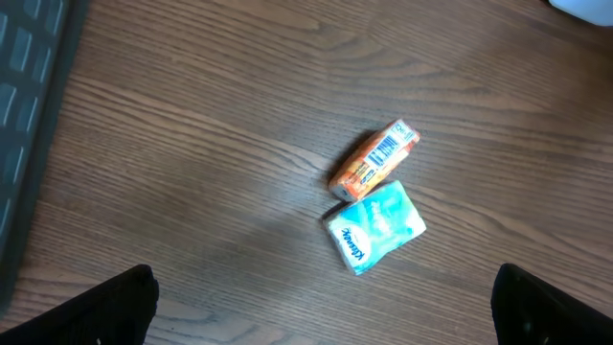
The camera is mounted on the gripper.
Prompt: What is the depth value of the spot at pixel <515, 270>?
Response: Roughly 8.3 cm.

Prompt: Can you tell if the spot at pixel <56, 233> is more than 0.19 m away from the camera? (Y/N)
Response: Y.

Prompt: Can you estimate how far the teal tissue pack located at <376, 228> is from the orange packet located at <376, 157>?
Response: Roughly 6.1 cm.

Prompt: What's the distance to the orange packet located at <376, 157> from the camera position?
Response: Roughly 24.5 cm.

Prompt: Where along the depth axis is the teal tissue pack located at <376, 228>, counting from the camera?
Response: Roughly 26.2 cm.

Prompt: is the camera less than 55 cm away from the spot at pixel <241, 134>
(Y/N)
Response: Y.

